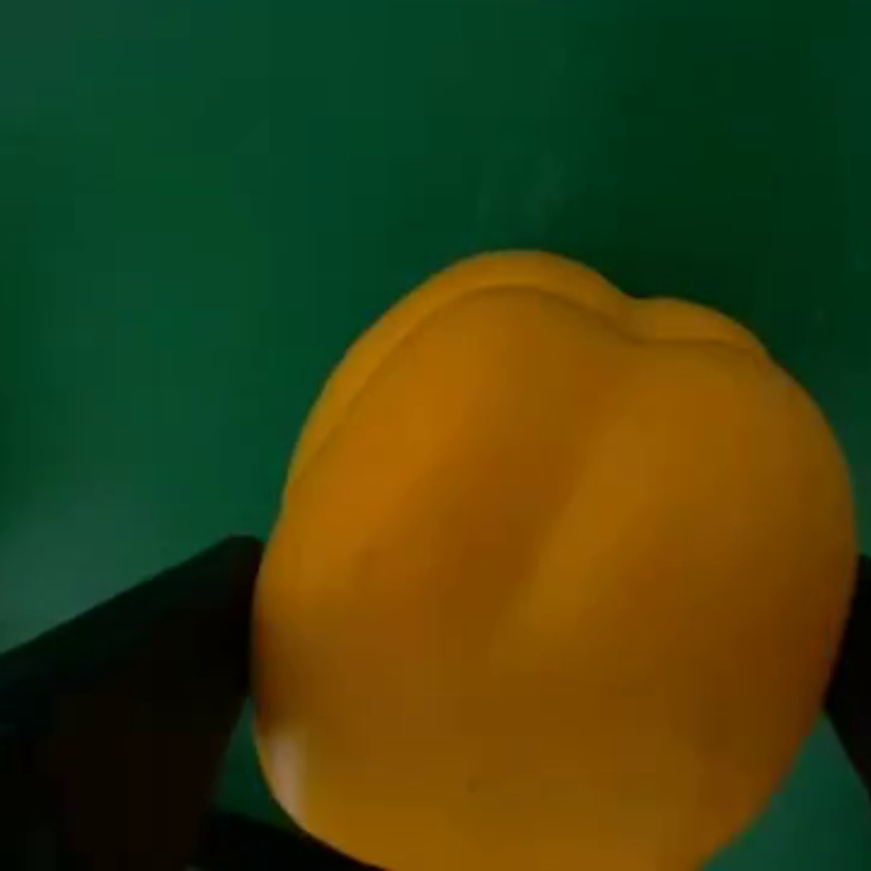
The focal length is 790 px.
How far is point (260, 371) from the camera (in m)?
0.162
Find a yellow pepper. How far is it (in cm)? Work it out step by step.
Location: (555, 581)
Endpoints: (281, 508), (830, 665)
Size in pixels = sqrt((830 - 281)^2 + (665 - 508)^2) = 571 px
Physical size: about 6.6 cm
Distance from the camera = focal length * physical size / size in pixels = 790 * 6.6 / 571 = 9.1 cm
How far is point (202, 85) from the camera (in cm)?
13.9
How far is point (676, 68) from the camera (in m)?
0.123
